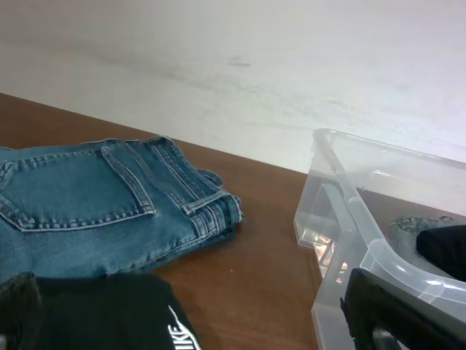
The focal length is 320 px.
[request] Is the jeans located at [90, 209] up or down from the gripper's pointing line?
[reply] down
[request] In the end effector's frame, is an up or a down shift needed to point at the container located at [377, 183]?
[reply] down
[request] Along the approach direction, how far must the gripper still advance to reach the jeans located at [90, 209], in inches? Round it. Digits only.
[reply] 8
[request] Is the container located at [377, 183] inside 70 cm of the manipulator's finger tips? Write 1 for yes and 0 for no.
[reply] 1
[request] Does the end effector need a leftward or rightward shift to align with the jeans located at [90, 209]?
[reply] left
